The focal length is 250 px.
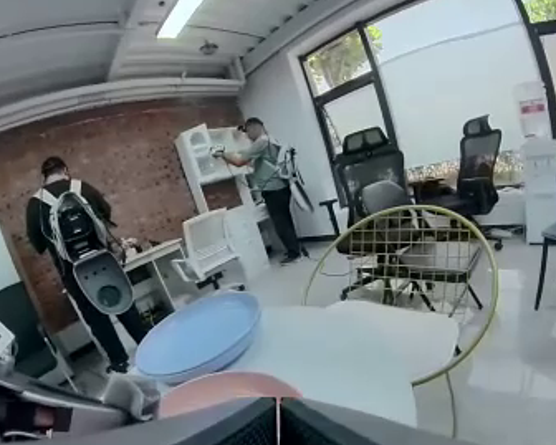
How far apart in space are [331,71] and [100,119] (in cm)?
279.4

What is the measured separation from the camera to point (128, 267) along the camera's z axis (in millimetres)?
2145

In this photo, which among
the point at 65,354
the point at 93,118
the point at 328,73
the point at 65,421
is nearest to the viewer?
the point at 65,421

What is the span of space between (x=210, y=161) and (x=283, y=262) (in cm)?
157.1

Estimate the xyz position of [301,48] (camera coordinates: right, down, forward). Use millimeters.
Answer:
(297, -2238, 3011)

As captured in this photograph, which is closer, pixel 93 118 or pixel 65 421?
pixel 65 421

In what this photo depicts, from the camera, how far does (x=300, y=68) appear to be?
3206 millimetres

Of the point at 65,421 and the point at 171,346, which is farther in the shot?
the point at 171,346

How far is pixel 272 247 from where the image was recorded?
3.665m

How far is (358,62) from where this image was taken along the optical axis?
109.12 inches

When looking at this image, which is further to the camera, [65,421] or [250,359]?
[250,359]

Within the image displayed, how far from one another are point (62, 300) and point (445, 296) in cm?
330.8

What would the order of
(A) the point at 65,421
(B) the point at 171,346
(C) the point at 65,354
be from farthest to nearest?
(C) the point at 65,354 > (B) the point at 171,346 > (A) the point at 65,421

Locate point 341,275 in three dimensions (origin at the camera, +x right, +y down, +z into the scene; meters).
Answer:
(0.579, 0.466, 2.183)

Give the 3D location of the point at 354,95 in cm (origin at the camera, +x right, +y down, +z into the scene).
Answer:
(91.9, -157.9, 294.6)

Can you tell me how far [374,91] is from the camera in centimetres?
276.3

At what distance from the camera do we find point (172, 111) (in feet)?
10.259

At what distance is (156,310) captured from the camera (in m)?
2.480

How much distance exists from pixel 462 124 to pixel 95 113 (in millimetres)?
3882

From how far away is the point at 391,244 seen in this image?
4.023ft

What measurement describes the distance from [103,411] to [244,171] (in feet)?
11.298

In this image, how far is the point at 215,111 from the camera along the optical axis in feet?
11.744

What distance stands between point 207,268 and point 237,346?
6.087 feet
